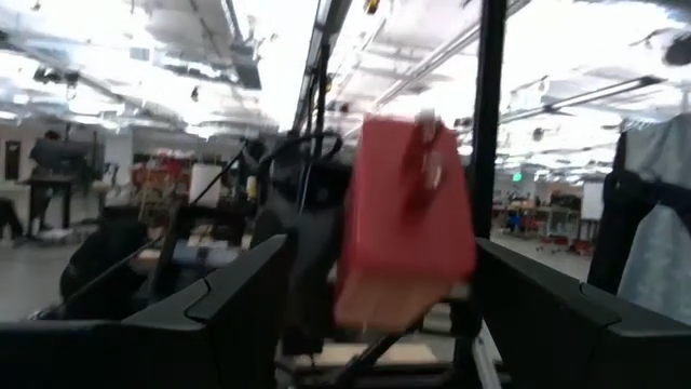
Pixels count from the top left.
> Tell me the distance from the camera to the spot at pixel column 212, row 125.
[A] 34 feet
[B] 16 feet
B
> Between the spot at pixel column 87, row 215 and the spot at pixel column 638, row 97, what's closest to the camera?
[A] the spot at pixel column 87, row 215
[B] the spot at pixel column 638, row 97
B
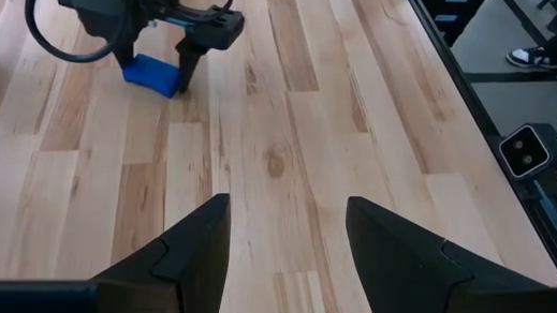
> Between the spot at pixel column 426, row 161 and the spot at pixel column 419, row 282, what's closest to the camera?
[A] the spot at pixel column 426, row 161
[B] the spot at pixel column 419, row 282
B
